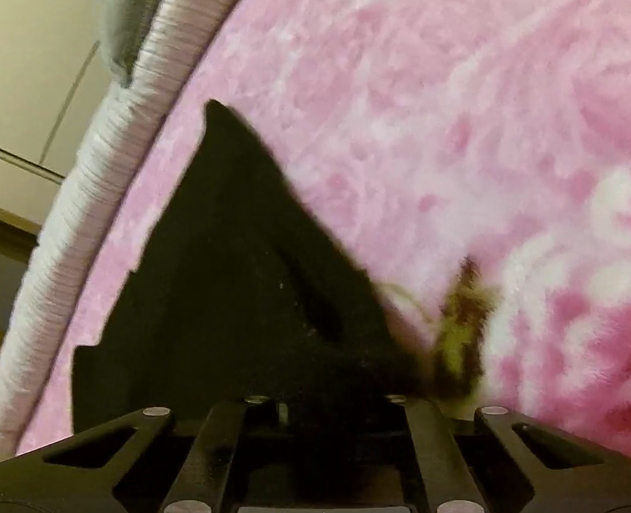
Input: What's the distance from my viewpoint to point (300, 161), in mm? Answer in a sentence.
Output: From the lens, point (300, 161) is about 272 millimetres away.
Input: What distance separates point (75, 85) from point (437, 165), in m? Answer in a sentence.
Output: distance from point (75, 85) to point (437, 165) is roughly 2.117 metres
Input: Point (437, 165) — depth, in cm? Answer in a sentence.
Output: Point (437, 165) is at a depth of 16.9 centimetres.
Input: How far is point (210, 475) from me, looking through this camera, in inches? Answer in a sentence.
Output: In this image, the depth of point (210, 475) is roughly 2.6 inches.
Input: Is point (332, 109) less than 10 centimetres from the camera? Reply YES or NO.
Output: NO
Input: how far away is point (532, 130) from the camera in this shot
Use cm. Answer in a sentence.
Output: Point (532, 130) sits 13.5 centimetres from the camera.
